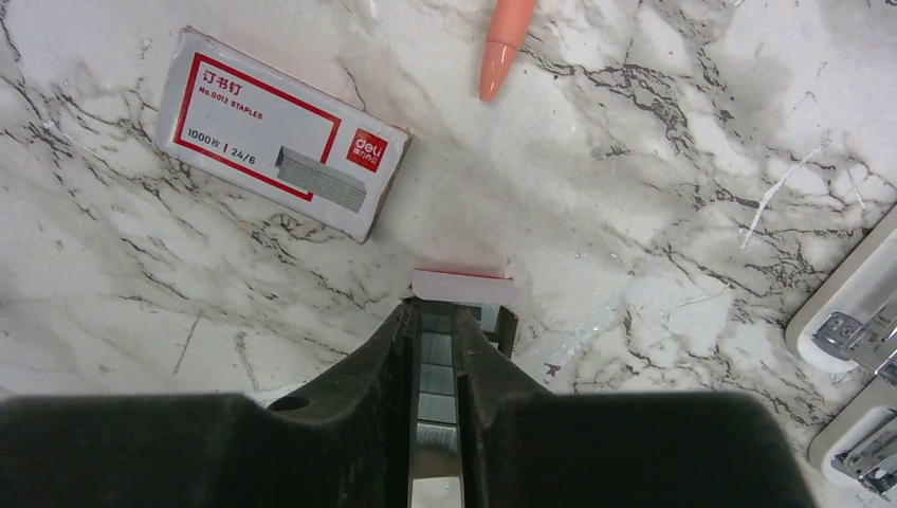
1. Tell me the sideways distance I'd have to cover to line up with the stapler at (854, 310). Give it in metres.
0.146 metres to the right.
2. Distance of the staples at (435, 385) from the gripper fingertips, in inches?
1.1 inches.
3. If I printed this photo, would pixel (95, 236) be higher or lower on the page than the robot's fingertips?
Higher.
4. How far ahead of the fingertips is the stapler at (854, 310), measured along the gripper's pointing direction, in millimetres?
6 millimetres.
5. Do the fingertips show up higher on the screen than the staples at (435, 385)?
Yes.
